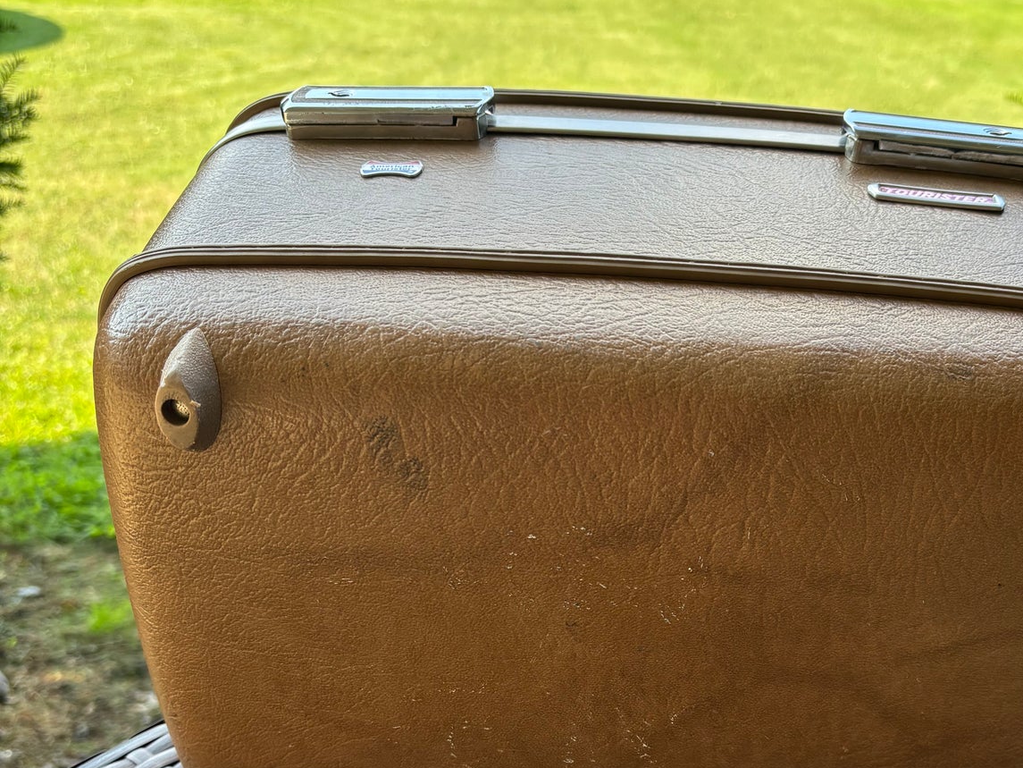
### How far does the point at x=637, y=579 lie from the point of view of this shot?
522 mm

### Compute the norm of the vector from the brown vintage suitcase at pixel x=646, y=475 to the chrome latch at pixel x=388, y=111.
186 mm

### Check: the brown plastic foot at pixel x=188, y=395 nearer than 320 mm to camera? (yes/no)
No

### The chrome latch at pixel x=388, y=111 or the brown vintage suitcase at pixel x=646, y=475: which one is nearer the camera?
The brown vintage suitcase

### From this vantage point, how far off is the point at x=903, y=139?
594 mm

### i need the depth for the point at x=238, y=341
502 mm

